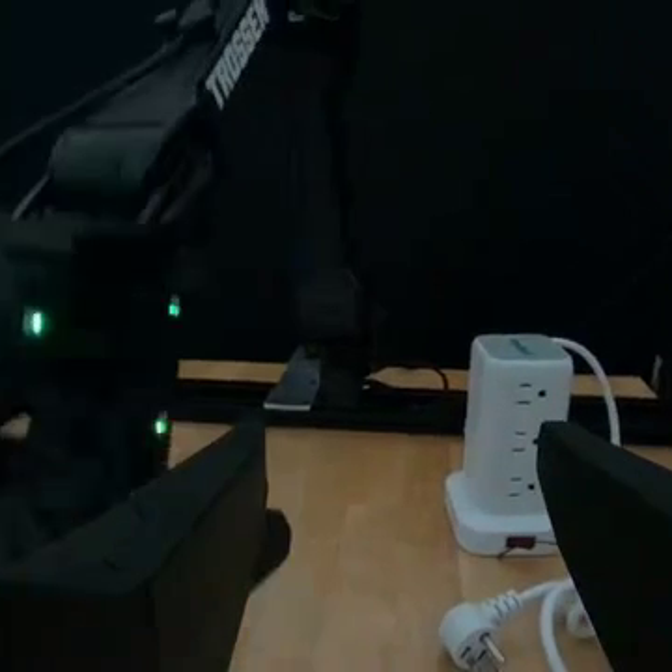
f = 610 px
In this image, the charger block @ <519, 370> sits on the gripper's right.
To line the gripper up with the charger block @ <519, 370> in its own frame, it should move 0.108 m right and 0.103 m down.
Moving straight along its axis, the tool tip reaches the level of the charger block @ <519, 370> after 0.285 m.
